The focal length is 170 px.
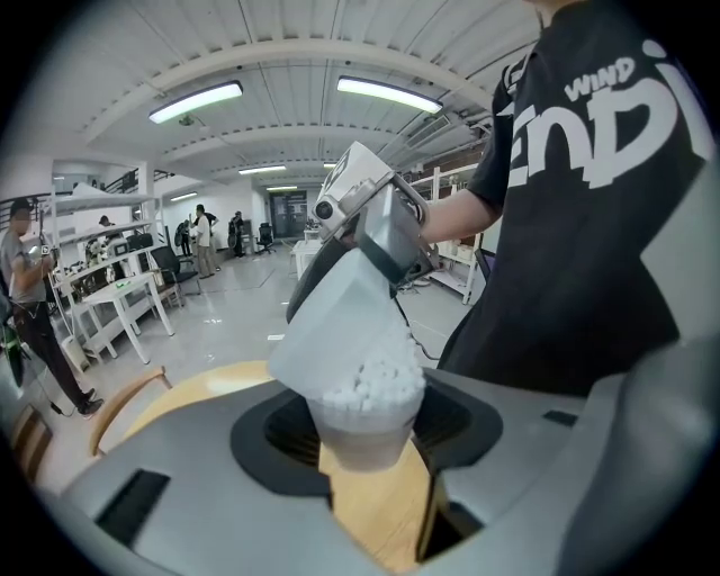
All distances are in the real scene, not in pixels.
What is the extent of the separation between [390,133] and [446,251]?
8.857 feet

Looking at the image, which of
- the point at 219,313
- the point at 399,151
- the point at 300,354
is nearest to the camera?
the point at 300,354

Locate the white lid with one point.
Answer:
(333,321)

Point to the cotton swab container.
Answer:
(361, 435)

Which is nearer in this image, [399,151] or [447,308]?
[447,308]

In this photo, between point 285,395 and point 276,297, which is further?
point 276,297

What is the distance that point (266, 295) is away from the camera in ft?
8.215

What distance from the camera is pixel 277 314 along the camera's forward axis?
6.562 ft

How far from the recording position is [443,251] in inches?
98.58

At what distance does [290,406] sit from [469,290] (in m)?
2.527

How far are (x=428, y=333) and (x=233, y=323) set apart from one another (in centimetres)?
225.7

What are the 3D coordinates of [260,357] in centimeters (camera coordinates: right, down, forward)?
(-92.0, 61.3, 132.1)

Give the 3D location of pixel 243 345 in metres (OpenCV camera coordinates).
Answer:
(-1.177, 0.563, 1.418)

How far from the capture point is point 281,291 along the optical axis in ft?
8.676

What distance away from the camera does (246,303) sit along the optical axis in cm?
222.0

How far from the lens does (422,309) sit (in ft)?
7.114

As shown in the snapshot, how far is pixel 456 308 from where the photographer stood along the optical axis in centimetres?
217.0

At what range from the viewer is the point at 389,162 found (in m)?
4.460

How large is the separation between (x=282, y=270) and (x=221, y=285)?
1.381m
